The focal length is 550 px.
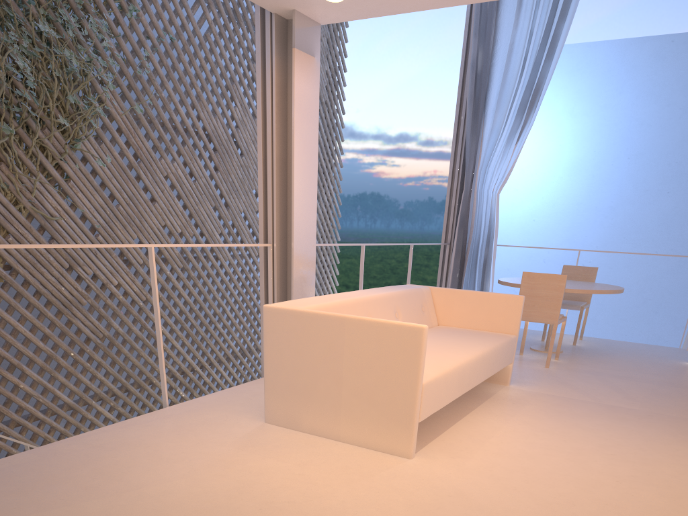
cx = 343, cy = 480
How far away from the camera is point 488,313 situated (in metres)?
2.18

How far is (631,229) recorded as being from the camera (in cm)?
817

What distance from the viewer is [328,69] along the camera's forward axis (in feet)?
16.1

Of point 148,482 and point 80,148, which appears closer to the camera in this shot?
point 148,482

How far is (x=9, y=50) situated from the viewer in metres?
2.46

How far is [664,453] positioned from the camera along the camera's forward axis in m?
1.61

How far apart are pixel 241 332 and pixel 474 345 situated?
3042 millimetres

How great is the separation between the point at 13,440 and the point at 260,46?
1704mm

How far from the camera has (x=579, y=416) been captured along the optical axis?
1905 millimetres

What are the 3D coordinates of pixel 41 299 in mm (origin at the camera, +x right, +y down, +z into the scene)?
(-2337, -1392, 4269)

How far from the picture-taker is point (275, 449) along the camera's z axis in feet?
4.92

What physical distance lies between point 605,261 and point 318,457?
344 inches

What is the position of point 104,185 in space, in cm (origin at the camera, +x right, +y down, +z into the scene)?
(-135, -166, 312)

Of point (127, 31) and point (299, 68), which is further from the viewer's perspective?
point (127, 31)

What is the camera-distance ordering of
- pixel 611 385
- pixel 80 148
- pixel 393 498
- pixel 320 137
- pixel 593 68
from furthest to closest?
1. pixel 593 68
2. pixel 320 137
3. pixel 80 148
4. pixel 611 385
5. pixel 393 498

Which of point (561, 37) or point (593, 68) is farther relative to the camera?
point (593, 68)

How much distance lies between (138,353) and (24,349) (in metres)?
0.82

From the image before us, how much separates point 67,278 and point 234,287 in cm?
165

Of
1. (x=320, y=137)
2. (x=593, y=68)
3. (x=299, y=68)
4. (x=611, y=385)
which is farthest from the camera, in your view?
(x=593, y=68)

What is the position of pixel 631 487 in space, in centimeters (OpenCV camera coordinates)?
(72, 2, 138)

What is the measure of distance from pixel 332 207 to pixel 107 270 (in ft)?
9.99

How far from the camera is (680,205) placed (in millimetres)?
7783

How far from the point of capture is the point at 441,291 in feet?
7.36
